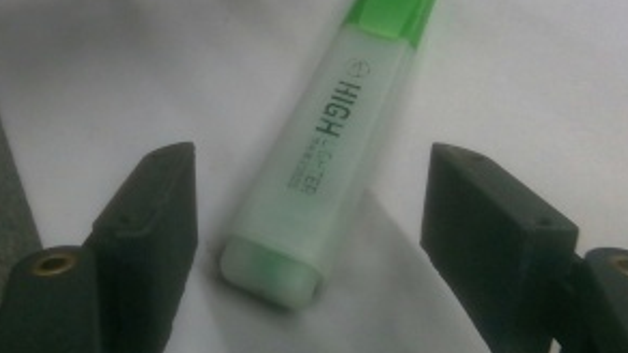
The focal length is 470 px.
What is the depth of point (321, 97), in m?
0.123
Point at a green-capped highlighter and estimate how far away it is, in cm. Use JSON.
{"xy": [293, 218], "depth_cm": 10.2}
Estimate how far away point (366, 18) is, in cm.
14.0
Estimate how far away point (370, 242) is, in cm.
11.4
